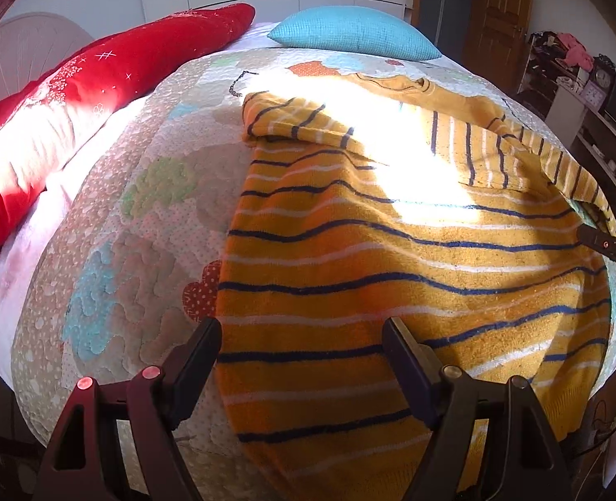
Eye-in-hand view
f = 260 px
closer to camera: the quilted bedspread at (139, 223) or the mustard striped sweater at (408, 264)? The mustard striped sweater.
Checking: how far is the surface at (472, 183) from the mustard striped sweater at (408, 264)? 0.139 metres.
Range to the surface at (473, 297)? 0.136 metres.
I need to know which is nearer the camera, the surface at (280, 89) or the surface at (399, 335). The surface at (399, 335).
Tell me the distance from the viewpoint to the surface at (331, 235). 0.157 metres.
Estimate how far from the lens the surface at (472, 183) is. 0.200 metres.
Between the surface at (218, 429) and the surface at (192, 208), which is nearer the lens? The surface at (218, 429).
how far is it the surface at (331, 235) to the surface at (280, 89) 0.320 metres.
